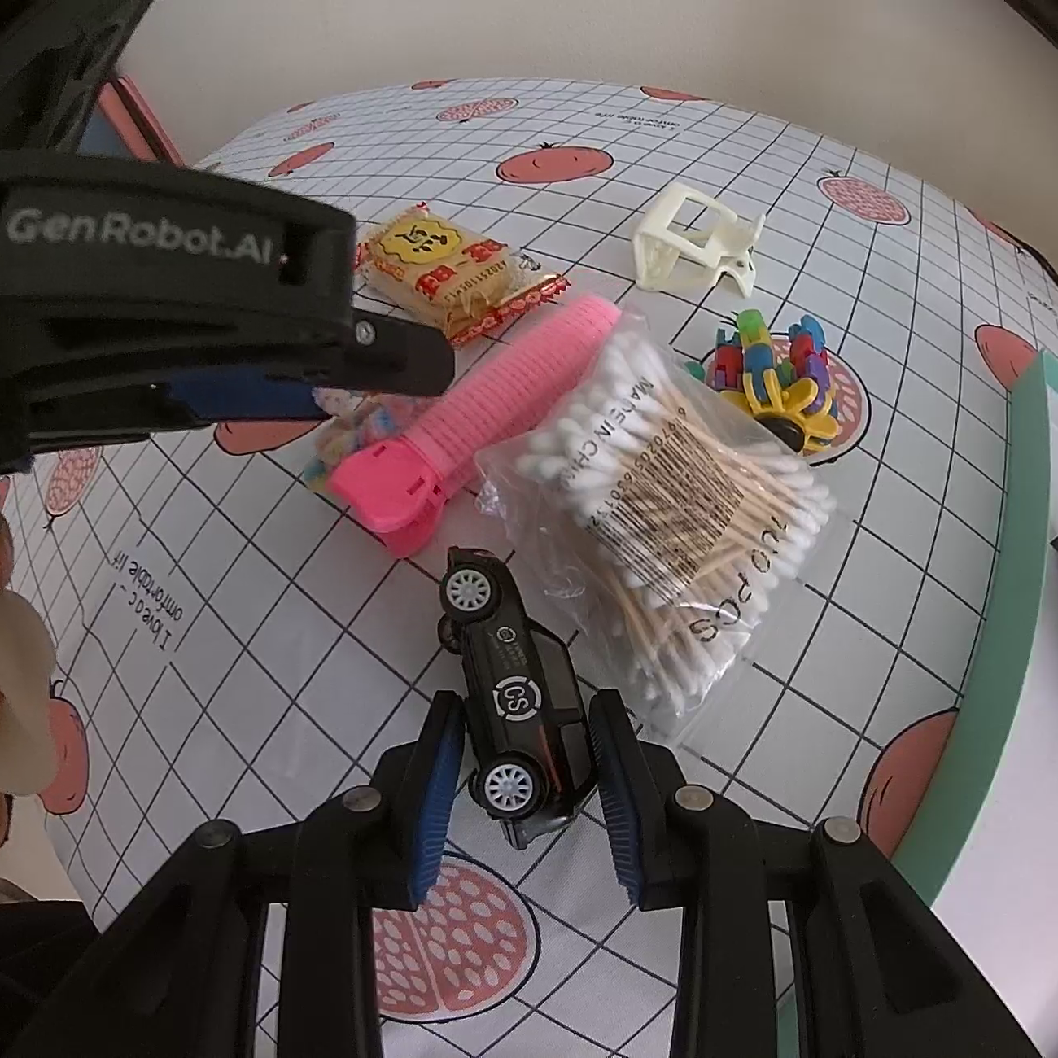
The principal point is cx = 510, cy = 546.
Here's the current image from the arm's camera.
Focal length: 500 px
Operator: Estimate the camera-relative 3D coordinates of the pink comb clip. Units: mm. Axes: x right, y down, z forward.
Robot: [-34, -25, 134]
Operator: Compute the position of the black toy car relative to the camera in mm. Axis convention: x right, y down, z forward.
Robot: [3, 42, 97]
